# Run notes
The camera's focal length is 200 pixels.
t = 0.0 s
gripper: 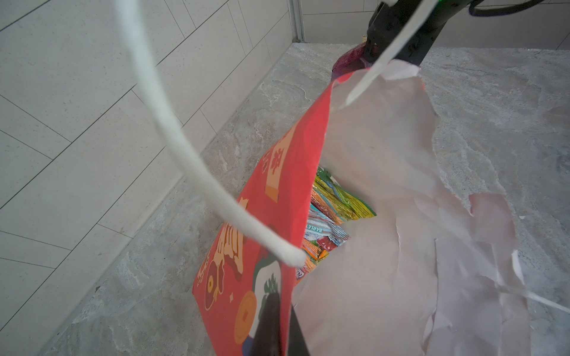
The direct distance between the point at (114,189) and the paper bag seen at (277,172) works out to 46 cm.
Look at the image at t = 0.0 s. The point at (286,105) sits 55 cm from the camera.
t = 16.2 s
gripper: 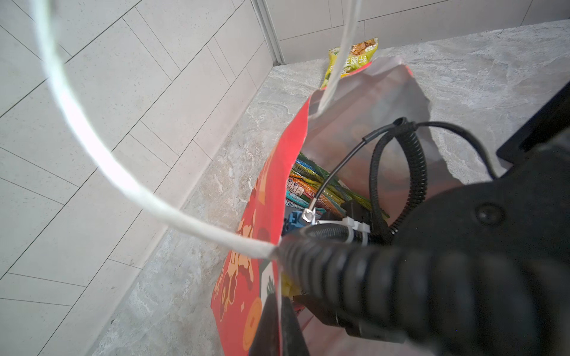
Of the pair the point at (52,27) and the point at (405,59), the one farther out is the point at (405,59).
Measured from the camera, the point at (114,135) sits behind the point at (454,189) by 35 cm.
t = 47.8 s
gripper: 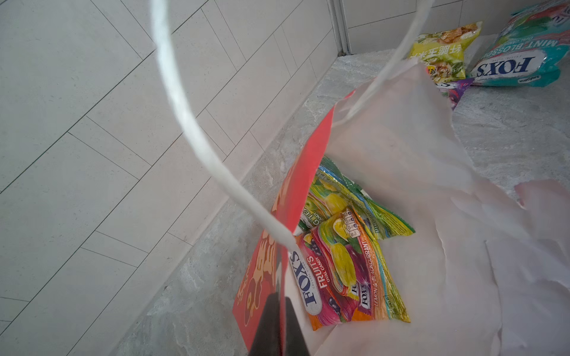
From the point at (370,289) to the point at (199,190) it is 44 cm.
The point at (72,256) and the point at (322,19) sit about 89 cm from each other.
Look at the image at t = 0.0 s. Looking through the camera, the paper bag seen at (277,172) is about 12 cm away.
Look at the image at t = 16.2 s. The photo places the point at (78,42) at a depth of 36 cm.
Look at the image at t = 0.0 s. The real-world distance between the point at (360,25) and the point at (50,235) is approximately 92 cm.
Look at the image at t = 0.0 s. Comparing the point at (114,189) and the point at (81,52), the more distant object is the point at (114,189).
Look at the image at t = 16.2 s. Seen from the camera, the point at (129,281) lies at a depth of 48 cm.
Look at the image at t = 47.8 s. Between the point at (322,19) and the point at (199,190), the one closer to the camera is the point at (199,190).
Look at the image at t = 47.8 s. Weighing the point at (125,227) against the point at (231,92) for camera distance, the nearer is the point at (125,227).
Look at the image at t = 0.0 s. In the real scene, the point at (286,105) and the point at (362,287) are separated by 44 cm, point to point.
